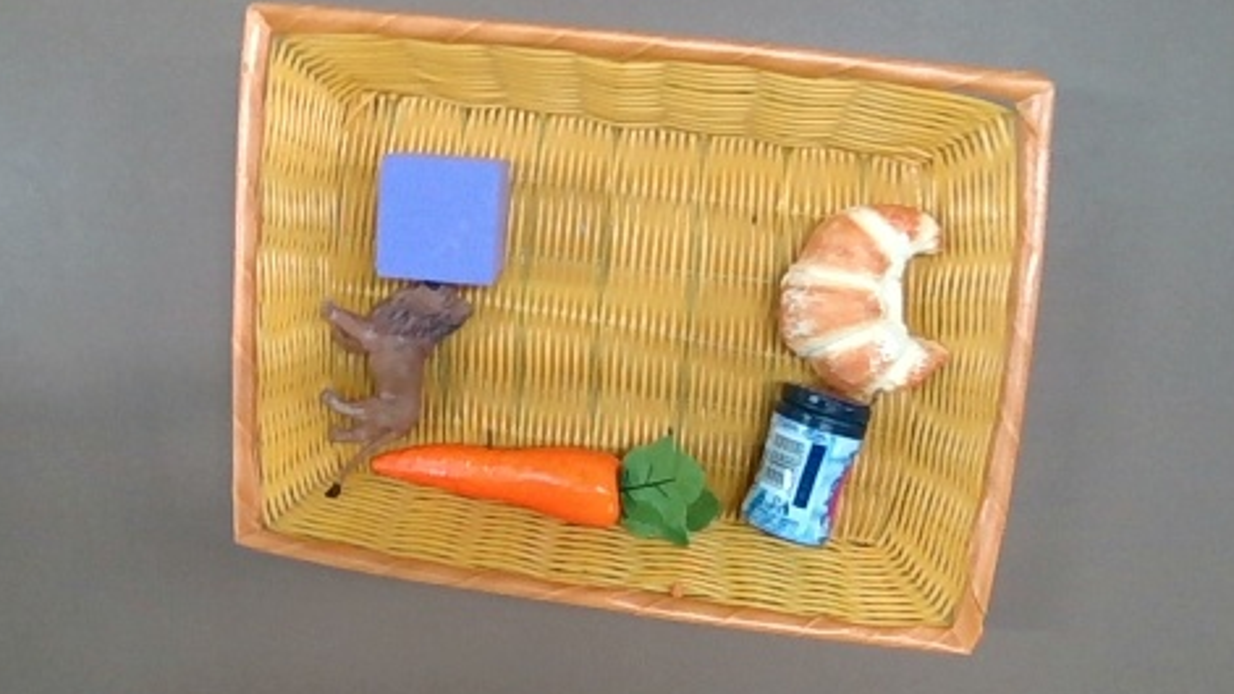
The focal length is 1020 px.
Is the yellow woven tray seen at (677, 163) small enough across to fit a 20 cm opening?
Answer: no
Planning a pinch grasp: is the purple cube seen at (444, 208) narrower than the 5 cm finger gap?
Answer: no
